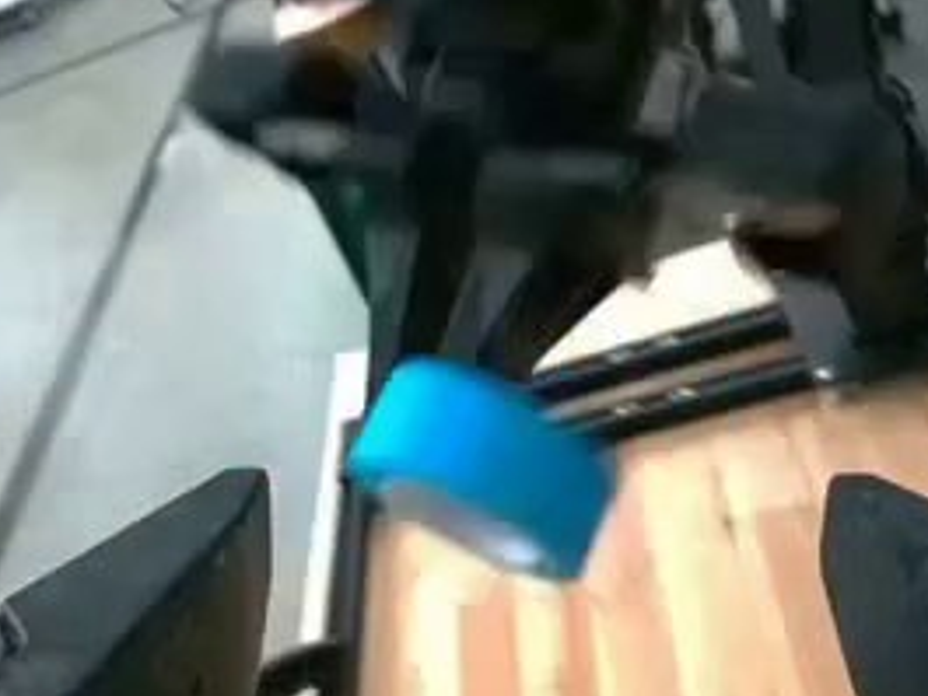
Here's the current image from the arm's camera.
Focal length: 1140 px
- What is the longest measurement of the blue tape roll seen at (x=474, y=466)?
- 5.8cm
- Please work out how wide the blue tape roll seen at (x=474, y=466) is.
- 3.7cm
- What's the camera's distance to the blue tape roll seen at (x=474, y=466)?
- 24.6cm
